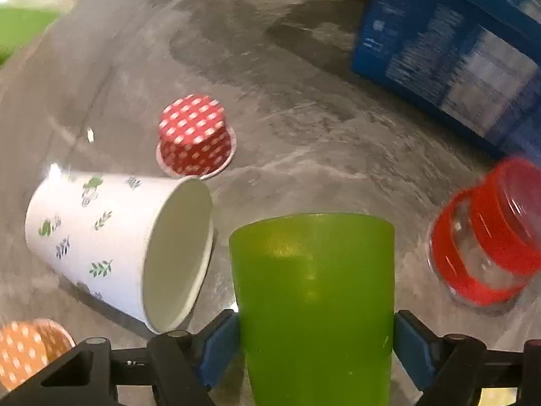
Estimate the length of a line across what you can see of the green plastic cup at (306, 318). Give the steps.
Actual span ≈ 5.3 cm
Edges: (240, 318), (393, 318)
Apparent span = 393 - 240 = 153 px
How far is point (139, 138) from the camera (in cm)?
21.3
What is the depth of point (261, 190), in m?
0.21
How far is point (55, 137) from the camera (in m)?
0.20
